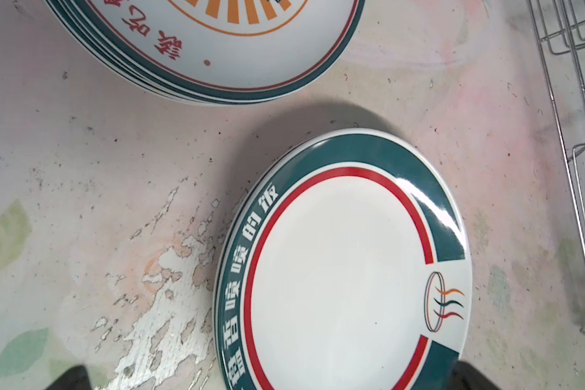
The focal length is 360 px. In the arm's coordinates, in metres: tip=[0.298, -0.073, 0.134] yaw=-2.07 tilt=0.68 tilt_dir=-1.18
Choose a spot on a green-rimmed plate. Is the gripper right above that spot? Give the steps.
Green-rimmed plate: pixel (339, 293)
Going straight down, the gripper lands at: (162, 277)
Gap right in the picture ≈ 0.123 m
Gap up in the picture ≈ -0.024 m
Picture right, in the arm's axes = (cos(yaw), sin(yaw)) = (cos(-2.07), sin(-2.07)) = (-0.479, -0.878)
Picture up, in the arm's axes = (-sin(yaw), cos(yaw)) = (0.878, -0.479)
Move = gap right × picture right + gap up × picture up = 0.123 × (-0.479, -0.878) + (-0.024) × (0.878, -0.479) = (-0.080, -0.096) m
Target = tip + move = (0.298, -0.073) + (-0.080, -0.096) = (0.218, -0.169) m
Distance to move = √((-0.080)² + (-0.096)²) = 0.125 m
Lined up (within 0.02 m)? 0.125 ≥ 0.02, so no
